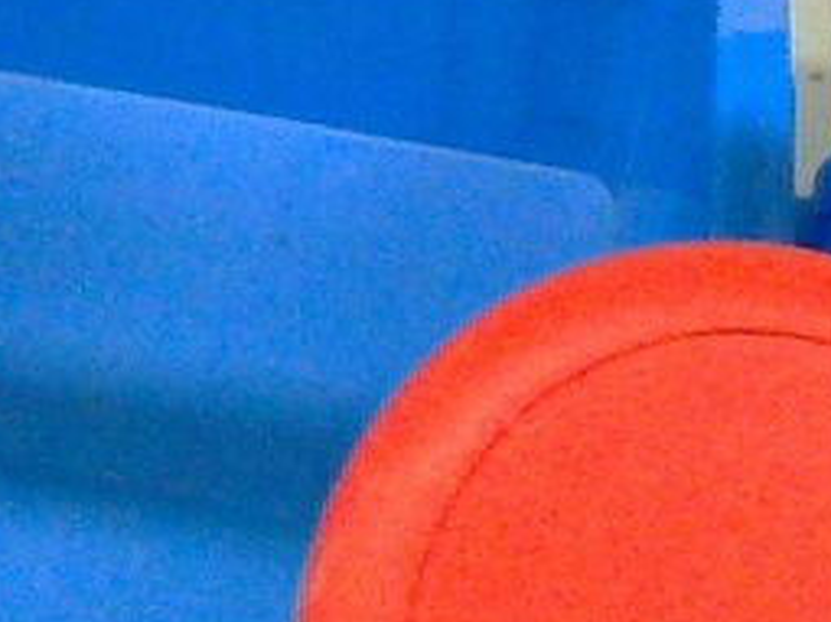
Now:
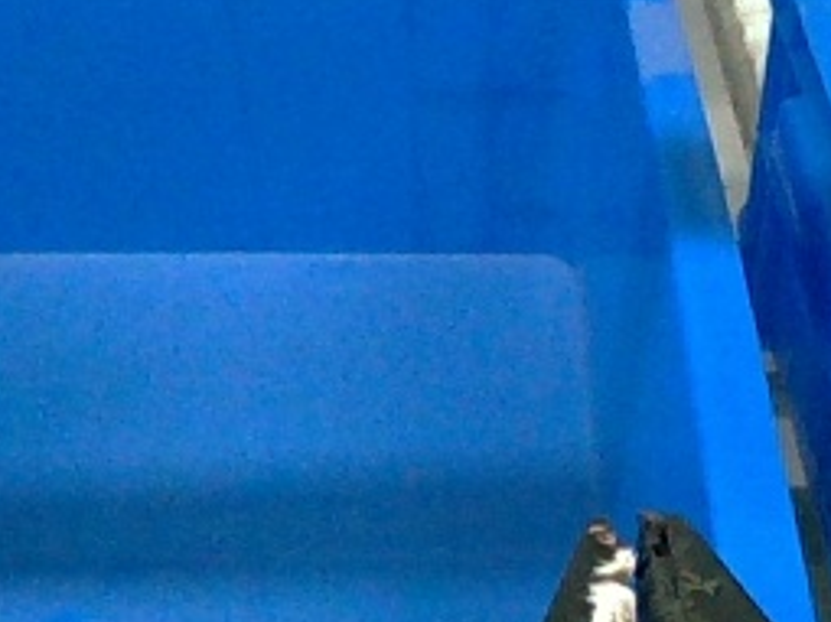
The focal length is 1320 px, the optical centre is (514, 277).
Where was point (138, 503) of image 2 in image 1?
[61, 396]
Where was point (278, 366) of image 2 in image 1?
[252, 258]
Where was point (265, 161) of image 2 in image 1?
[274, 13]
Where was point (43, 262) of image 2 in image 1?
[13, 84]
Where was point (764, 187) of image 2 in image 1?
out of view
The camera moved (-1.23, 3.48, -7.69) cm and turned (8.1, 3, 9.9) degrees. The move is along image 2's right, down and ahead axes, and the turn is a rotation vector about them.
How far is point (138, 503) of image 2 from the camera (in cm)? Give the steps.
Match in image 1: (61, 396)
Lens distortion: small
With the camera's turn undone = (61, 396) rotated by (-8.1, -3, -9.9) degrees = (14, 678)
Shift in y = 678 − 503 = 175 px
Pixels from centre = 678 − 277 = 401 px
Depth = (focal length × move down − pixels from centre × move ahead) ÷ shift = (1320 × 3.48 − 401 × (-7.69)) ÷ 175 = (4593.6 − (-3083.69)) ÷ 175 = 7677.29 ÷ 175 = 43.9 cm
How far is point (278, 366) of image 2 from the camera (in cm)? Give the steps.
Match in image 1: (252, 258)
Lens distortion: small
With the camera's turn undone = (252, 258) rotated by (-8.1, -3, -9.9) degrees = (193, 498)
Shift in y = 498 − 366 = 132 px
Pixels from centre = 498 − 277 = 221 px
Depth = (focal length × move down − pixels from centre × move ahead) ÷ shift = (1320 × 3.48 − 221 × (-7.69)) ÷ 132 = (4593.6 − (-1699.49)) ÷ 132 = 6293.09 ÷ 132 = 47.7 cm
